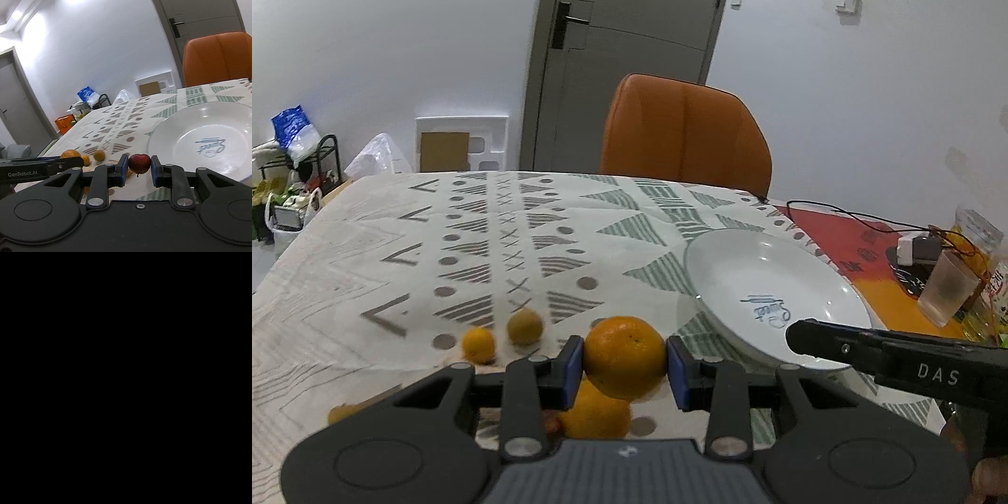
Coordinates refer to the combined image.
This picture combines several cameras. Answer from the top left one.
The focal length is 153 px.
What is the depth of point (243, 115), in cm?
22.7
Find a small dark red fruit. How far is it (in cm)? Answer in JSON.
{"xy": [139, 163], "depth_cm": 12.2}
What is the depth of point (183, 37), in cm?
137.3
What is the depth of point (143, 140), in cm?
32.5
